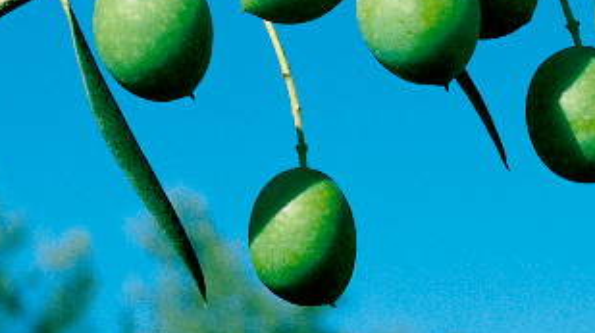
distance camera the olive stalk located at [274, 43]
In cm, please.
The camera is 21.1 centimetres from the olive stalk located at [274, 43].
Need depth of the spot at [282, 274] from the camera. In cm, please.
I'd estimate 20.0 centimetres.
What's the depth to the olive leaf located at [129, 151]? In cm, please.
About 19.3 centimetres from the camera.
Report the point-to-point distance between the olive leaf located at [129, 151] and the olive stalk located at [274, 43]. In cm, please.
3.0 centimetres
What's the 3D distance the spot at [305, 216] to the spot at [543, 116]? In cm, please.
Around 3.8 centimetres.
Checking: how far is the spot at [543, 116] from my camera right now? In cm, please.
Close to 19.4 centimetres.
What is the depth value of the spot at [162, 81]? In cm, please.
It's 19.3 centimetres away.
